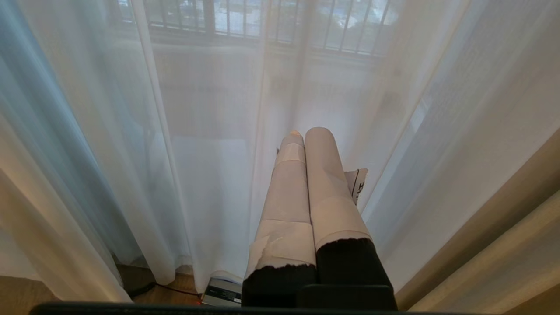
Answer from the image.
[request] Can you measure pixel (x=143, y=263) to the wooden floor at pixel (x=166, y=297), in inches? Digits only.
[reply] 6.2
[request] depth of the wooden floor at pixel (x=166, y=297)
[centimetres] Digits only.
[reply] 105.4
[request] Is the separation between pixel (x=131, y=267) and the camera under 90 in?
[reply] Yes.
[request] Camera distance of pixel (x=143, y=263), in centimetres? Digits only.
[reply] 105.4
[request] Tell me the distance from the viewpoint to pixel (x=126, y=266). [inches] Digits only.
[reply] 42.4
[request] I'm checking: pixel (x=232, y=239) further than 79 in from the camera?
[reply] No.
